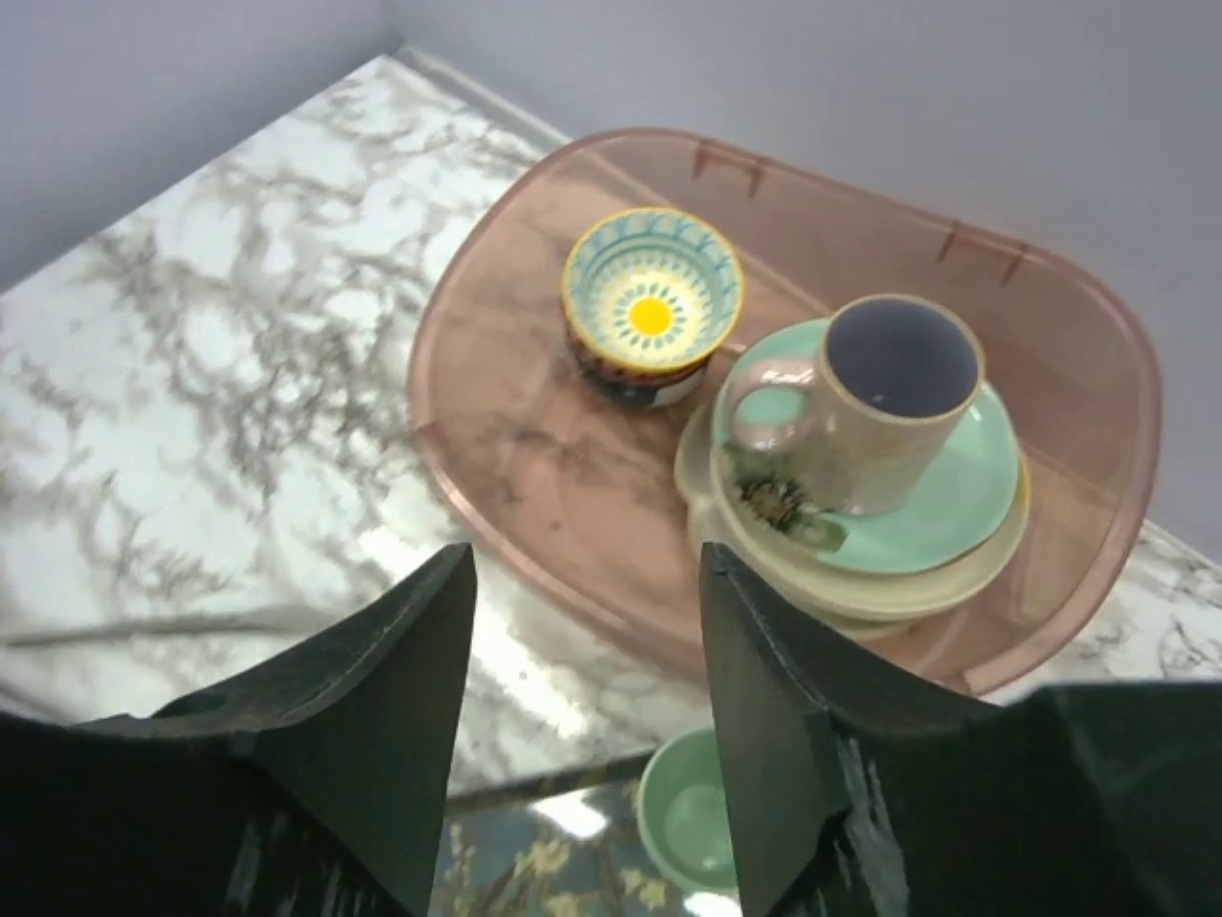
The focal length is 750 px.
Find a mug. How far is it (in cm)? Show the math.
Position in the image: (892, 377)
Opposite edges: (795, 469), (926, 300)
Apparent size = sqrt((926 - 795)**2 + (469 - 300)**2) = 214 px
Actual size ~ 12.5 cm
Depth = focal length * actual size / apparent size = 750 * 12.5 / 214 = 43.8 cm
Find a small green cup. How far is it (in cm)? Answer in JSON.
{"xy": [680, 797], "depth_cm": 42.6}
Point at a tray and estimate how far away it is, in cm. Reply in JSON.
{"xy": [558, 476], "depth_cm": 57.5}
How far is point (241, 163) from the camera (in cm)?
75.1
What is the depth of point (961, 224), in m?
0.474
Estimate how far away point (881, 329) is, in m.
0.413
